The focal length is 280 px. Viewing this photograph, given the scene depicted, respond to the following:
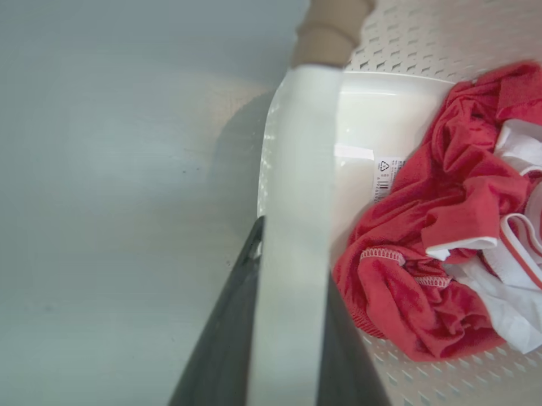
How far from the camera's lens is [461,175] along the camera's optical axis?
0.624ft

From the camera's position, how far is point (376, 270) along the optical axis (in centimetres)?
17.6

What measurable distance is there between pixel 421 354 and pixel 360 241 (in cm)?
8.0

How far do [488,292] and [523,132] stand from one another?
0.396 feet

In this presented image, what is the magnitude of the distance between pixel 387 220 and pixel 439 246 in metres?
0.040

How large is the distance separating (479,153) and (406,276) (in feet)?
0.319

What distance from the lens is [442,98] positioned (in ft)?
0.703

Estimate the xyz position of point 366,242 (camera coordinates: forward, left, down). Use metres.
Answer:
(0.191, -0.067, 0.028)

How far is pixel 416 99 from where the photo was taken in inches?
8.47

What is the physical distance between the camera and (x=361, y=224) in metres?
0.203

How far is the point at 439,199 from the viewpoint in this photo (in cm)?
18.2

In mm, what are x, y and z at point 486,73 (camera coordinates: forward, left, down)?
(196, -158, -96)

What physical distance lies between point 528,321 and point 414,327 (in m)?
0.064

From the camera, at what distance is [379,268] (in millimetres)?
177

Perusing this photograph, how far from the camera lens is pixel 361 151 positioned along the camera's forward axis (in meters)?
0.216

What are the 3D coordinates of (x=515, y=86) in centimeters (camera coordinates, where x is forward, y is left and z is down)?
(18.1, -16.8, -8.0)

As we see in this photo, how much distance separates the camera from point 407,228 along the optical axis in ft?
0.590
